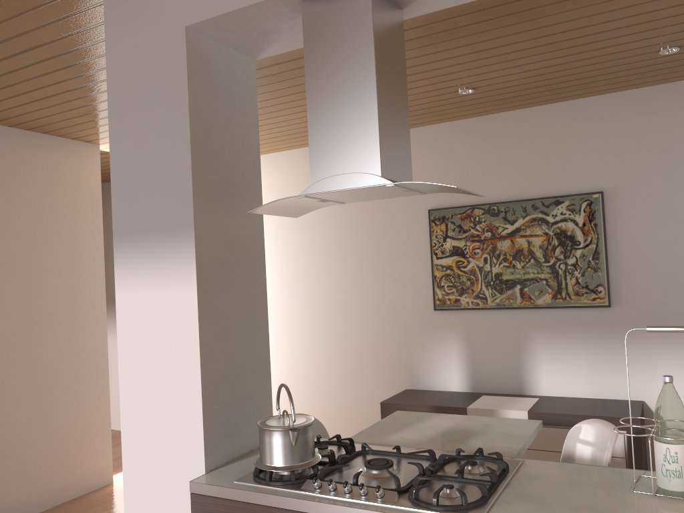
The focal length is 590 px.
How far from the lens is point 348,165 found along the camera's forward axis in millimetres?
1816

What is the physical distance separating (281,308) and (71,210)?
6.35 ft

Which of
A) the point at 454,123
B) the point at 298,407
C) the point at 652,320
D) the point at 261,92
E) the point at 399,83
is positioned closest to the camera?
the point at 399,83

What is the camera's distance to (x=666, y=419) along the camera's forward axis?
1.58 m

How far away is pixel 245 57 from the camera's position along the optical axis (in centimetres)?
233

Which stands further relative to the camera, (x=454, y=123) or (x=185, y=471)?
(x=454, y=123)

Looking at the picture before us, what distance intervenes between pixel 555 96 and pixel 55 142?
3642 millimetres

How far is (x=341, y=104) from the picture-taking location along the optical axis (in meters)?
1.83

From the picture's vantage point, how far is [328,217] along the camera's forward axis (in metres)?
5.16

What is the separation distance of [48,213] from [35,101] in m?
1.01

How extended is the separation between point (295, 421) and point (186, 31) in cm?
137

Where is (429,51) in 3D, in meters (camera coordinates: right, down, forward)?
(0.46, -1.08, 3.13)

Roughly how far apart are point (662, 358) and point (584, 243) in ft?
2.97

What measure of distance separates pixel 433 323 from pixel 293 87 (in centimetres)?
216

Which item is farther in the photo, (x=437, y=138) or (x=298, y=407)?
(x=298, y=407)

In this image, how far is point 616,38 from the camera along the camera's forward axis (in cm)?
308

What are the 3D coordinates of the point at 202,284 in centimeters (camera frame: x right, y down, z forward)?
(-48, 10, 204)

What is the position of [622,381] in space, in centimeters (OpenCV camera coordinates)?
(191, 85, 404)

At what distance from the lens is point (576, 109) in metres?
4.19

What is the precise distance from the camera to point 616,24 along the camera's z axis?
9.50ft

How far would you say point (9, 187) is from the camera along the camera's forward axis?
13.4 feet

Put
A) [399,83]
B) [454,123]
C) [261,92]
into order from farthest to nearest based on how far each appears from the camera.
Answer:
1. [454,123]
2. [261,92]
3. [399,83]
